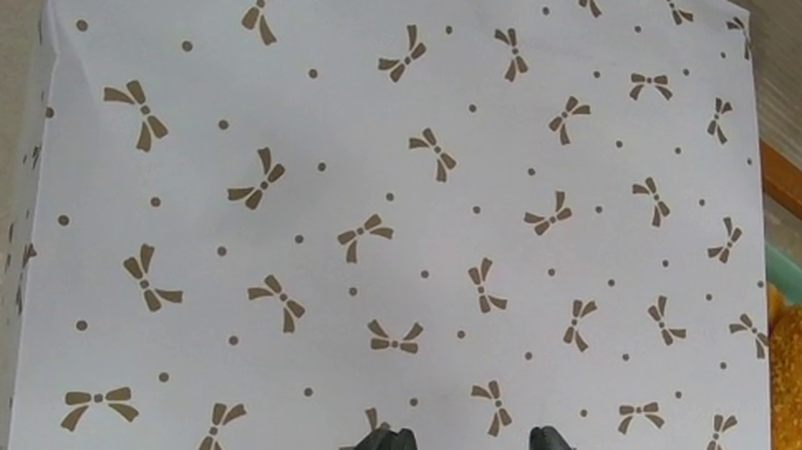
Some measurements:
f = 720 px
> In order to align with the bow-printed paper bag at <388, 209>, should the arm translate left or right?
Left, judging by the image.
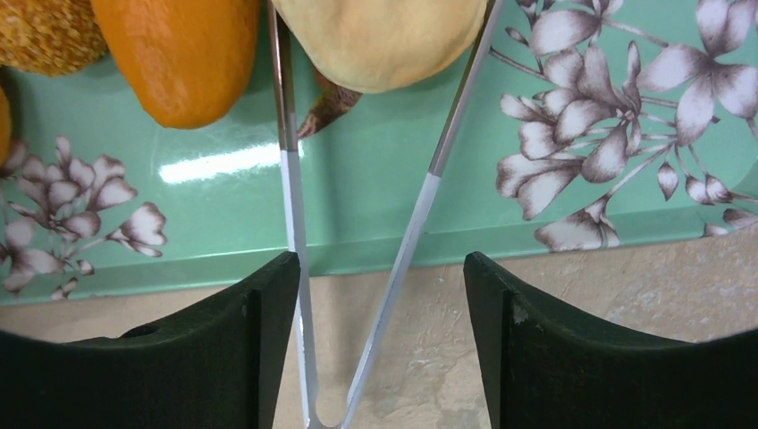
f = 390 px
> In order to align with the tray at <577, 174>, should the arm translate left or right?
Right, judging by the image.
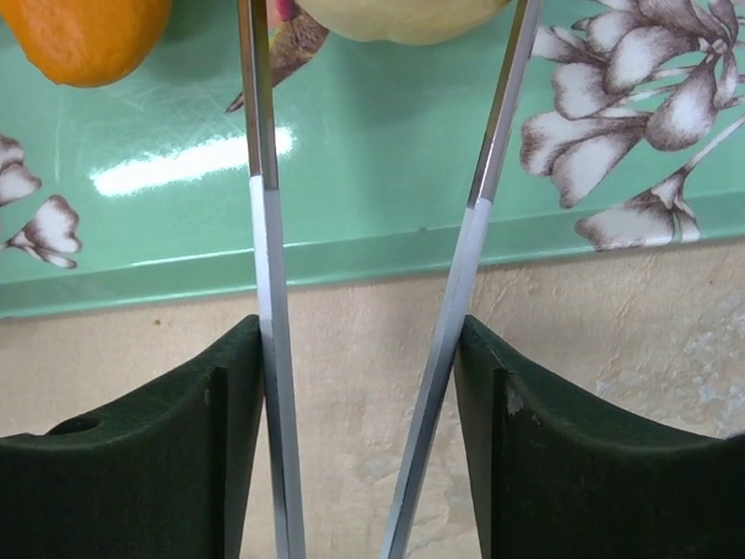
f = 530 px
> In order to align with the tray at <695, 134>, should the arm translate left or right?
Right, judging by the image.
